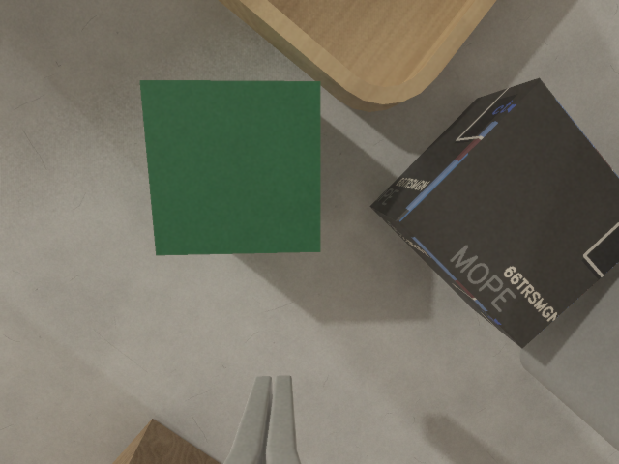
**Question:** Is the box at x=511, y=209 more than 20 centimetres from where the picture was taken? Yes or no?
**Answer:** No

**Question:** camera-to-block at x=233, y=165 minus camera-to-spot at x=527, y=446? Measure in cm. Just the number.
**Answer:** -9.3

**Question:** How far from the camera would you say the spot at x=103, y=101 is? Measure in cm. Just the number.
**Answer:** 15.7

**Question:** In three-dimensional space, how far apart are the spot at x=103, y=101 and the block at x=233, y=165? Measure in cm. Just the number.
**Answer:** 8.7

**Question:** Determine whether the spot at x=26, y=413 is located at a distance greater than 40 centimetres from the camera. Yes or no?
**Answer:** No

